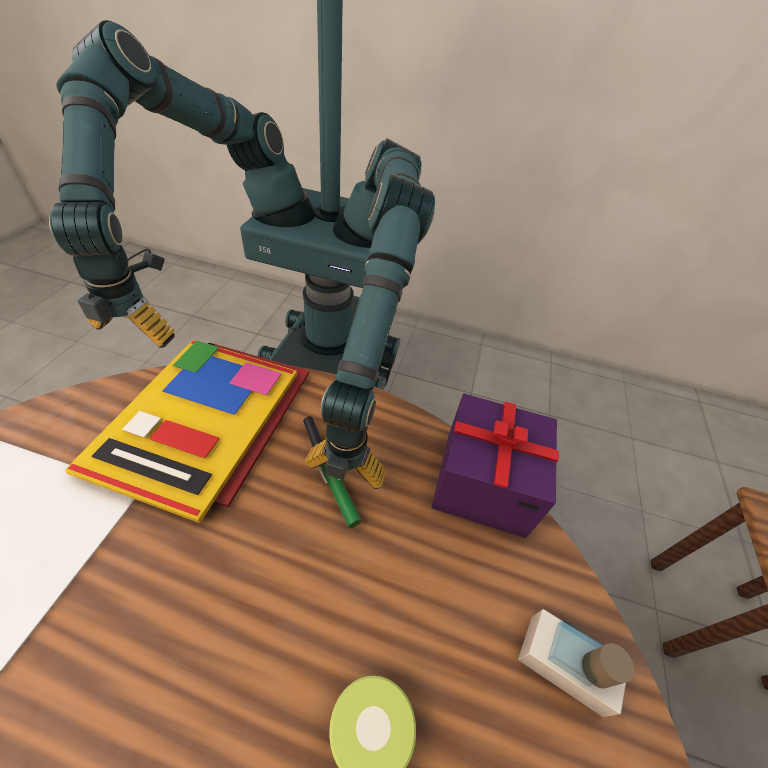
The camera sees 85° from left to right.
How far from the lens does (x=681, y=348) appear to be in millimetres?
2079

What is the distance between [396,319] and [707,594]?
1.788 m

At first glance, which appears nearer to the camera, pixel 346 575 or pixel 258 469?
pixel 346 575

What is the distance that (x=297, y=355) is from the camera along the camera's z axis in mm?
1403

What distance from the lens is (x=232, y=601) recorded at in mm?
652

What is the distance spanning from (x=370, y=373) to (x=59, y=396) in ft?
2.358

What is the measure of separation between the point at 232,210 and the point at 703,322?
2431 mm

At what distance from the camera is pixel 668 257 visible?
1.804 meters

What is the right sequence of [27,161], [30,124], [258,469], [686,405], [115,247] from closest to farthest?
[115,247] → [258,469] → [686,405] → [30,124] → [27,161]

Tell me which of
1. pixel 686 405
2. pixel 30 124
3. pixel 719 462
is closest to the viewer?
pixel 719 462

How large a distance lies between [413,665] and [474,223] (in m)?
1.803

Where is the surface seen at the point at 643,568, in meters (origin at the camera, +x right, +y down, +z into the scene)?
(0.950, 0.675, 1.529)

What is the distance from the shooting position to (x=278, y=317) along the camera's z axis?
7.517ft

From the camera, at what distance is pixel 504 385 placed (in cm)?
209.7

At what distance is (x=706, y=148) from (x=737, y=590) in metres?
1.598

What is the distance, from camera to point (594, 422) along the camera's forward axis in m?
1.986

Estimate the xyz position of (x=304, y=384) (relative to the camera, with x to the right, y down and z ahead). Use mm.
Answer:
(-184, 1, 968)

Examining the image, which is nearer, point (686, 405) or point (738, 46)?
point (738, 46)

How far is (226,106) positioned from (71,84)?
0.355 meters

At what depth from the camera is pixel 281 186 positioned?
1.056 metres

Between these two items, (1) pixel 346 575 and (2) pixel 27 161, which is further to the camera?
(2) pixel 27 161

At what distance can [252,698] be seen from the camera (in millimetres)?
574

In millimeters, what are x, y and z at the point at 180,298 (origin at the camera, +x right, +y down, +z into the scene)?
(-1132, -476, 2324)
